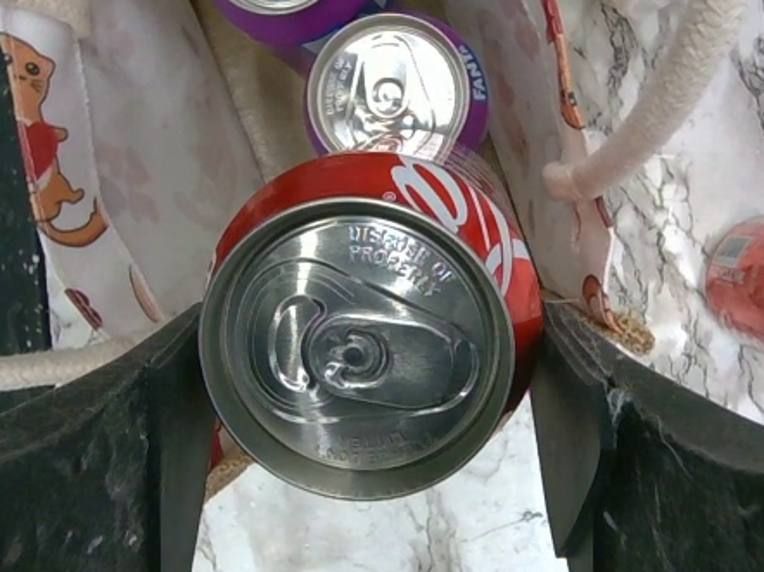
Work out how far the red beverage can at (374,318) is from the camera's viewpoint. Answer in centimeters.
11.5 centimeters
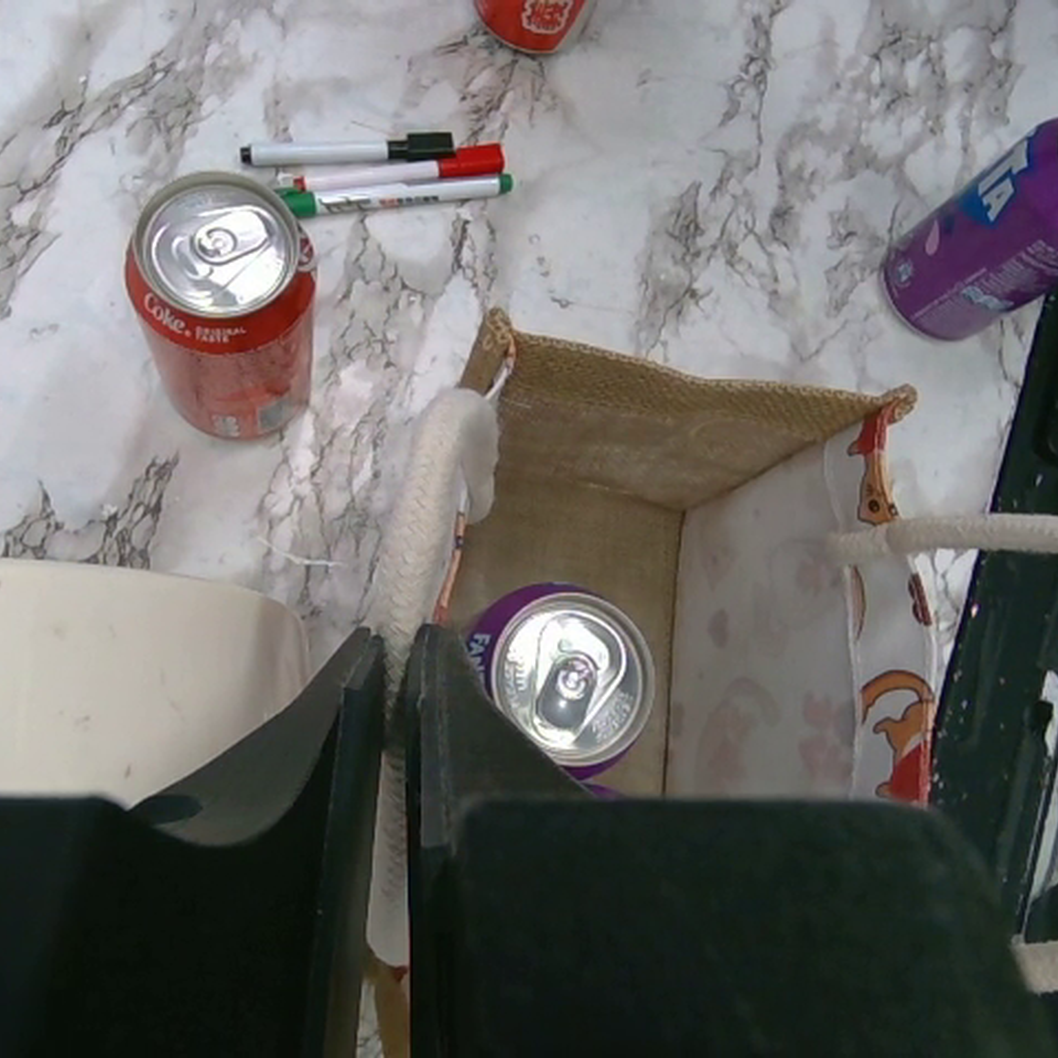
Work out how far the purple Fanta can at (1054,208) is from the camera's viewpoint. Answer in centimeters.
36.0 centimeters
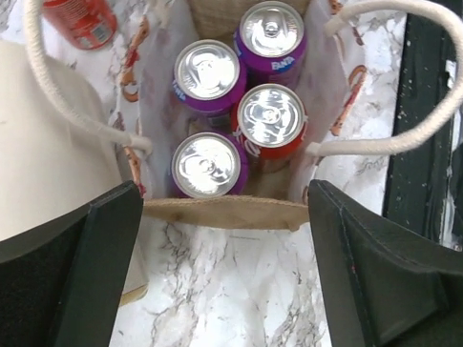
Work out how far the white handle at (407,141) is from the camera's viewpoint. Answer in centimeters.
20.4 centimeters
